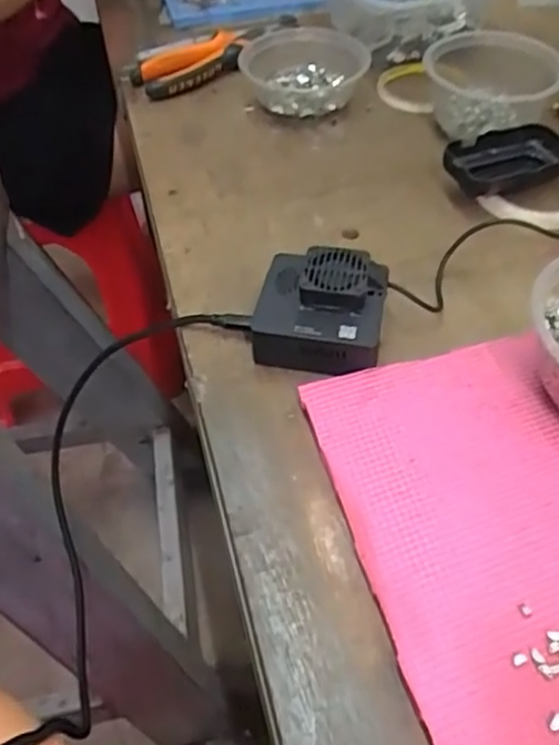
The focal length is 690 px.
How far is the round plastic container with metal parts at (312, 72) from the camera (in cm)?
63.9
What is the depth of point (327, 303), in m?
0.41
